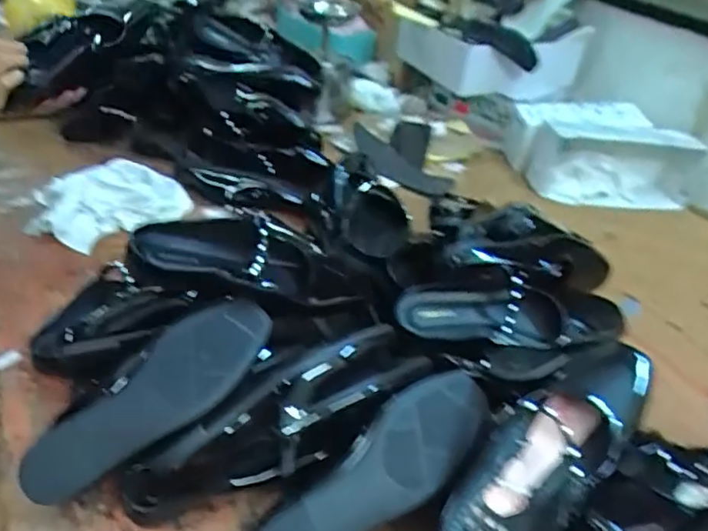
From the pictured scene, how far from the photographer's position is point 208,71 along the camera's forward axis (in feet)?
3.194

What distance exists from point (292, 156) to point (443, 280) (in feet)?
1.455

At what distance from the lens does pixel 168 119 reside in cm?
103.8

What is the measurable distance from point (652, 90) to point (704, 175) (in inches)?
10.70

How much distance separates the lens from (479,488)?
19.02 inches

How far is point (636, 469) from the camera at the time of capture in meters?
0.531

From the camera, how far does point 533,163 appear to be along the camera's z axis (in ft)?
3.659

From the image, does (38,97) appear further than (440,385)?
Yes

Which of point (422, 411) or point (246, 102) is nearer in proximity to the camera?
point (422, 411)

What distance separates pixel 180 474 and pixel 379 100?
0.977m

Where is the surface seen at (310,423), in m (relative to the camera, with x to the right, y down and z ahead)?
(-0.037, 0.135, 0.493)

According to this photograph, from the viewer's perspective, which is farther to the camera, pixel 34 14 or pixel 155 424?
pixel 34 14

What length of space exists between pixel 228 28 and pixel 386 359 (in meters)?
0.824

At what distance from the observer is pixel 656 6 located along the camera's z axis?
1109 millimetres

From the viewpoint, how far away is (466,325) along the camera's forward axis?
64.6 cm

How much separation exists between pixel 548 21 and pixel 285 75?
2.097 feet

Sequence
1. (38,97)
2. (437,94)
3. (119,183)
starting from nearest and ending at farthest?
(38,97) → (119,183) → (437,94)

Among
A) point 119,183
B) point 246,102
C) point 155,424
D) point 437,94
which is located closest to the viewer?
point 155,424

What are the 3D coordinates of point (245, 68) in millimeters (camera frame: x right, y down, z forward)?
(-187, -340, 993)

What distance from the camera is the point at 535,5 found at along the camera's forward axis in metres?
1.216

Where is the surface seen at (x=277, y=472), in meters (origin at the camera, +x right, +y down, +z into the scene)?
(-0.067, 0.180, 0.499)

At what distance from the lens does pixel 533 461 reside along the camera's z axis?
19.89 inches

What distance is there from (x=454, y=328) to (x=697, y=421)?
1.018 feet
